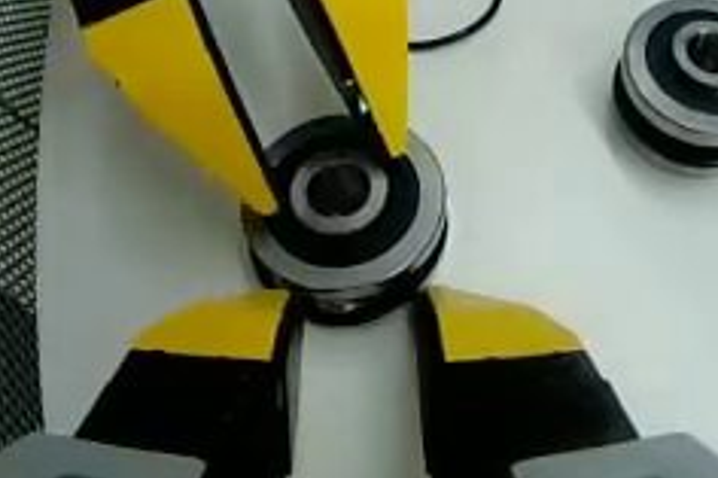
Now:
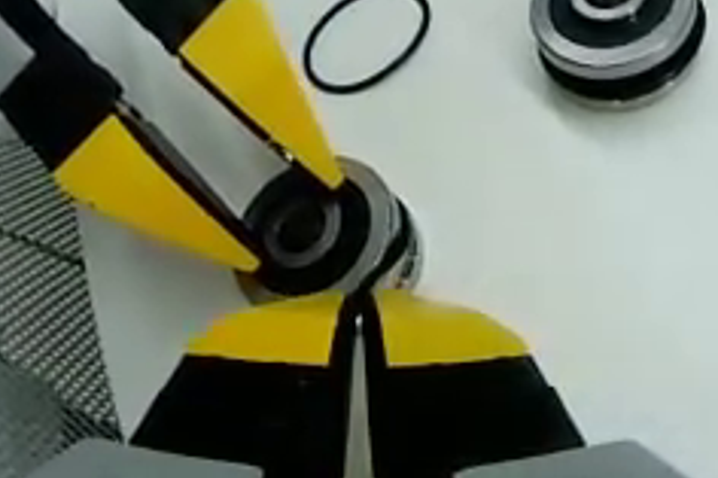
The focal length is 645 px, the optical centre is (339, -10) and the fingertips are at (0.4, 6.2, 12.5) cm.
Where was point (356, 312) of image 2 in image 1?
[396, 304]
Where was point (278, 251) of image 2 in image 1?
[304, 205]
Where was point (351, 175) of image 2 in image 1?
[410, 149]
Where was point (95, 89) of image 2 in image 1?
out of view
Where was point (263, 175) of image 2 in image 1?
[305, 111]
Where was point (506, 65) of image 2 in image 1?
[571, 84]
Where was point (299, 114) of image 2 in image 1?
[393, 64]
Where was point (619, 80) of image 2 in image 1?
[687, 145]
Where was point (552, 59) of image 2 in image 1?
[632, 96]
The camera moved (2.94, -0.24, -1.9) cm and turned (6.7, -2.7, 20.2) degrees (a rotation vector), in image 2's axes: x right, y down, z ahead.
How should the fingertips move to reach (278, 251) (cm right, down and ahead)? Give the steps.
In image 1: (304, 205)
Lens distortion: noticeable, but triangulation still works here
With the camera's turn undone = (304, 205) rotated by (-6.7, 2.7, -20.2) degrees = (427, 285)
Disparity in x = 427 − 278 = 149 px
Pixels from centre = 427 − 339 = 88 px
Depth = (focal length × move right − pixels from centre × move ahead) ÷ disparity = (645 × 2.94 − 88 × (-1.9)) ÷ 149 = (1896.3 − (-167.2)) ÷ 149 = 2063.5 ÷ 149 = 13.8 cm
Right of the camera ≈ -1.4 cm
Down from the camera ≈ 6.0 cm
Offset = (right, down, depth) − fingertips = (-1.4, 6.0, 13.8) − (0.4, 6.2, 12.5) = (-1.8, -0.2, 1.3) cm
Between the fingers? maybe
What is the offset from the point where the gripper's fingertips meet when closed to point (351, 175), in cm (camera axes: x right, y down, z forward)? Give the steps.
In image 1: (410, 149)
Lens distortion: small
With the camera's turn undone = (410, 149) rotated by (-6.7, 2.7, -20.2) degrees = (510, 190)
Disparity in x = 510 − 351 = 159 px
Pixels from centre = 510 − 339 = 171 px
Depth = (focal length × move right − pixels from centre × move ahead) ÷ disparity = (645 × 2.94 − 171 × (-1.9)) ÷ 159 = (1896.3 − (-324.9)) ÷ 159 = 2221.2 ÷ 159 = 14.0 cm
Right of the camera = (x − centre x) × depth ÷ focal length = (351 − 339) × 14.0 ÷ 645 = 0.3 cm
Down from the camera = (y − centre y) × depth ÷ focal length = (175 − (-10)) × 14.0 ÷ 645 = 4.0 cm
Offset = (right, down, depth) − fingertips = (0.3, 4.0, 14.0) − (0.4, 6.2, 12.5) = (-0.1, -2.2, 1.5) cm
Between the fingers? no
